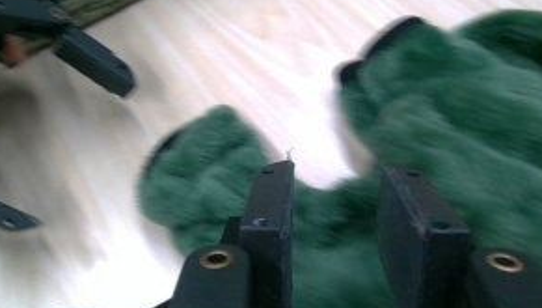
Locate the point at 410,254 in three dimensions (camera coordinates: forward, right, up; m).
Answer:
(0.075, 0.027, -0.019)

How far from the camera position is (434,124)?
145 millimetres

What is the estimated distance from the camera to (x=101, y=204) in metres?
0.209

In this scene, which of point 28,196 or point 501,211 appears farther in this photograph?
point 28,196

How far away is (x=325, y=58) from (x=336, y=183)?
82mm

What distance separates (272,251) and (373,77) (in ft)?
0.431

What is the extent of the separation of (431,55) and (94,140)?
0.181 meters

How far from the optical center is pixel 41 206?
21.4cm

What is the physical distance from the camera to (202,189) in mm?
173

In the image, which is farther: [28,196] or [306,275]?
[28,196]

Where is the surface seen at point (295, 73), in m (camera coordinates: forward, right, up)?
(0.232, 0.014, 0.046)

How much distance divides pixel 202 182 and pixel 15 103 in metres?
0.158

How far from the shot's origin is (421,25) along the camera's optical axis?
175 millimetres

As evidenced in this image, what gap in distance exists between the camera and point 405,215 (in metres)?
0.078

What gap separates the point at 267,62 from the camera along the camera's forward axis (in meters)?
0.240

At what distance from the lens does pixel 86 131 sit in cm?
23.6

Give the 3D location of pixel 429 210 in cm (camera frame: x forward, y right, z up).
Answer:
(7.5, 3.0, -1.1)

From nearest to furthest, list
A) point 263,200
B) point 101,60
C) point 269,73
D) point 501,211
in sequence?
1. point 263,200
2. point 501,211
3. point 101,60
4. point 269,73

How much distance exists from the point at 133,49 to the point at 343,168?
0.160 m

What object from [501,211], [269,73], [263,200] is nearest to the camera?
[263,200]

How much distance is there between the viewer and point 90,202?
0.690ft

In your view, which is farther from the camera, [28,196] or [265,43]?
[265,43]

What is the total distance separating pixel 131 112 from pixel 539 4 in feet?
0.803
